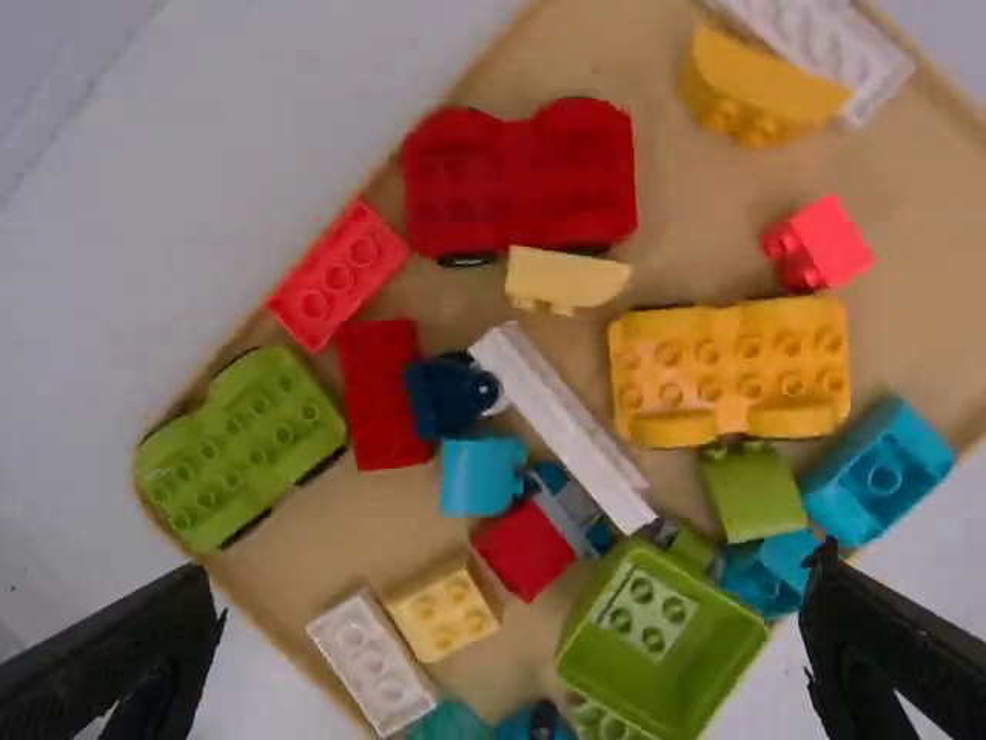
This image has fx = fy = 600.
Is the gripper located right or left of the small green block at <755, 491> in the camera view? left
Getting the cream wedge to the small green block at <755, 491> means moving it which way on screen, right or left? right
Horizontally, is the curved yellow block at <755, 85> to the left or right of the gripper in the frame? right
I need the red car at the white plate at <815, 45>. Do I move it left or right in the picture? right
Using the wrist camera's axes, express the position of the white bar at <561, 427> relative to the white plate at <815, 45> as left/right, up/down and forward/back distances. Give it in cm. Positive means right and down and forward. -10.5, 15.5, -0.6
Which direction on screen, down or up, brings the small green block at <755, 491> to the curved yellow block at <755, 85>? up
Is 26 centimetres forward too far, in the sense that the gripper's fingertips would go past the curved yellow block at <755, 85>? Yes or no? yes
